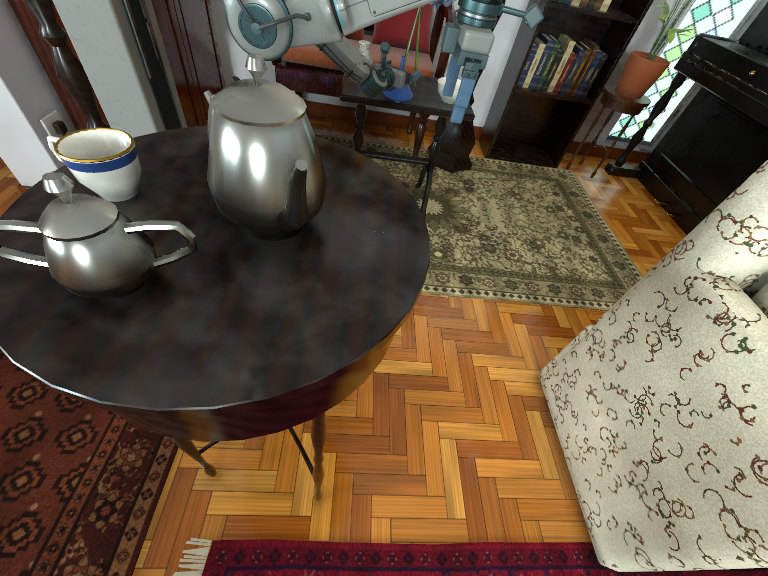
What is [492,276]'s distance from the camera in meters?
1.51

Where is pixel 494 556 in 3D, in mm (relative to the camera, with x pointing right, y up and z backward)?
(274, -665, -852)

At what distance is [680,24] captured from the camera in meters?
1.98

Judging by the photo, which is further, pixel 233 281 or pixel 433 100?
pixel 433 100

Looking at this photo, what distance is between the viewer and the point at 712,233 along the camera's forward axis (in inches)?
26.45

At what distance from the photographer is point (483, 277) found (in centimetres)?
149.5

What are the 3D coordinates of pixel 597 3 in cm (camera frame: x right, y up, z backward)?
(103.4, 137.7, -166.6)

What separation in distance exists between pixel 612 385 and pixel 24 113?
1.97 metres

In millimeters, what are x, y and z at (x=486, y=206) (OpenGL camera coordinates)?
(553, 440, -1858)

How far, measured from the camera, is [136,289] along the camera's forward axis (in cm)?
31.8

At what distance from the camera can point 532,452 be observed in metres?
1.04

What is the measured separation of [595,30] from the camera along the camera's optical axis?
6.230ft

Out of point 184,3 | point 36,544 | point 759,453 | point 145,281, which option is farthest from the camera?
point 184,3

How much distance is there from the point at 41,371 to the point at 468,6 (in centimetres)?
67.5

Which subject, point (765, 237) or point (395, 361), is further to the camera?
point (395, 361)

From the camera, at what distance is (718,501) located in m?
0.61

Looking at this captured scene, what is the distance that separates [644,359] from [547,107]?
199.2 centimetres

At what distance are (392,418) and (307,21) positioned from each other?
96.5 cm

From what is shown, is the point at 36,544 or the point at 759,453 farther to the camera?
the point at 36,544

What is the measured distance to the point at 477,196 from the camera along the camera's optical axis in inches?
75.18

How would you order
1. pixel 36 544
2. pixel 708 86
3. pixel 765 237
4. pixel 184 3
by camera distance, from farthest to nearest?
pixel 708 86 → pixel 184 3 → pixel 36 544 → pixel 765 237

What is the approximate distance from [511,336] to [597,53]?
5.397ft

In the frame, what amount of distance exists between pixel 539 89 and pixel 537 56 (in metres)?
0.17
